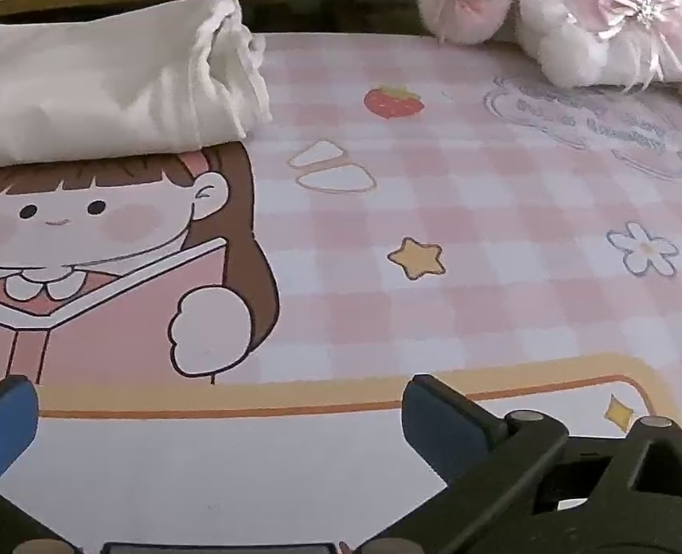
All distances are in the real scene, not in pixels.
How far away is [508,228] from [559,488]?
0.214 meters

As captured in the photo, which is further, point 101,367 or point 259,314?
point 259,314

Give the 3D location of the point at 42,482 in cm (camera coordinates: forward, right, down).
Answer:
(17.1, -9.6, 7.1)

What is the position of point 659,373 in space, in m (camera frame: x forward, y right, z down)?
(0.229, 0.139, 0.042)

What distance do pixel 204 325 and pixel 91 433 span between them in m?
0.064

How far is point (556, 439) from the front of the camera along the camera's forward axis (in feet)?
0.280

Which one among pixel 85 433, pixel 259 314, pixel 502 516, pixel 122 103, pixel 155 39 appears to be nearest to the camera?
pixel 502 516

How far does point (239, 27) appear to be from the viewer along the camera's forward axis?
13.14 inches

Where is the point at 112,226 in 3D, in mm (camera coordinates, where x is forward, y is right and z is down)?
(268, -108, -24)

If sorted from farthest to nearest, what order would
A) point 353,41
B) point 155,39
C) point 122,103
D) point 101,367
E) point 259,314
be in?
1. point 353,41
2. point 155,39
3. point 122,103
4. point 259,314
5. point 101,367

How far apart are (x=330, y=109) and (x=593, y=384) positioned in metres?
0.222

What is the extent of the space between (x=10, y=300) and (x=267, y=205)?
129mm

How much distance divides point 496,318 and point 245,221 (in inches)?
4.85

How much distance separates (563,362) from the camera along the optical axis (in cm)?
23.1

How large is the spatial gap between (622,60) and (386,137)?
188 mm

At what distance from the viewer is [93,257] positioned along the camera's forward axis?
252 mm

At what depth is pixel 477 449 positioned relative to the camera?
0.325 feet

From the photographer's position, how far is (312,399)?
0.211 m

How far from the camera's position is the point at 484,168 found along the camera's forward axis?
0.319 meters

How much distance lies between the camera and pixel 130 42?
0.329 m

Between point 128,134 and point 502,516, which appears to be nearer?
point 502,516

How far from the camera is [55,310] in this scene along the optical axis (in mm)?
229

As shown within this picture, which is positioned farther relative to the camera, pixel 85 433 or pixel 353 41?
pixel 353 41
